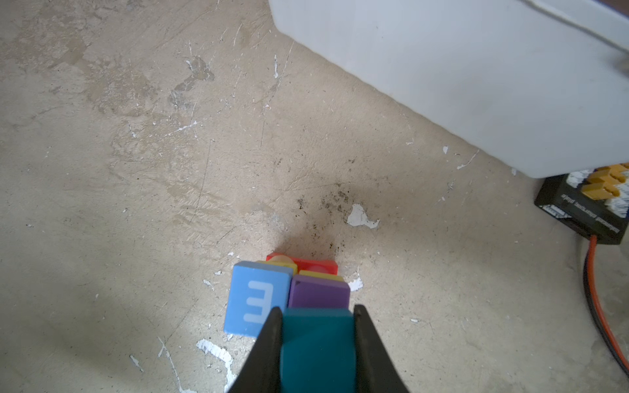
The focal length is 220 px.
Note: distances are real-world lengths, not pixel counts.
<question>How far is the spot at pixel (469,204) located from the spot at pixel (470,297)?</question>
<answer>Roughly 83 mm.</answer>
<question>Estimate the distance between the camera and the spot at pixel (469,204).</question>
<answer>Somewhere near 219 mm.</answer>
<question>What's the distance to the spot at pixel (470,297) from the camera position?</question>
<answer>About 207 mm from the camera.</answer>
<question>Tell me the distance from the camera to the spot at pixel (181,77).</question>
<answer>Looks like 237 mm.</answer>
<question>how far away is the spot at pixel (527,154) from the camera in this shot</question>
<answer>About 189 mm.</answer>
